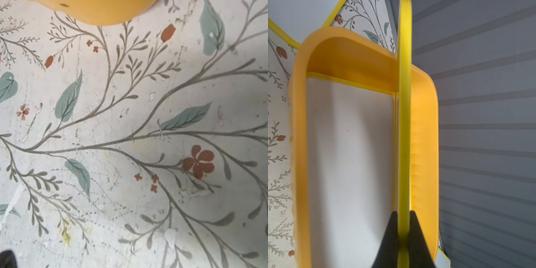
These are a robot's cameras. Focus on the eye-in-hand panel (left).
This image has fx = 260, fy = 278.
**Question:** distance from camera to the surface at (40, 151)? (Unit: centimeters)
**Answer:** 18.0 cm

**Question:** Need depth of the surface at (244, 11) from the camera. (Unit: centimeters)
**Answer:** 12.9 cm

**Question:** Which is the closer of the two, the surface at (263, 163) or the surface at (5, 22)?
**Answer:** the surface at (263, 163)

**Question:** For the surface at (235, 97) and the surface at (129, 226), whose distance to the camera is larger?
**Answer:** the surface at (129, 226)

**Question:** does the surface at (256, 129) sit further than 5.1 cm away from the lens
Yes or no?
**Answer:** yes

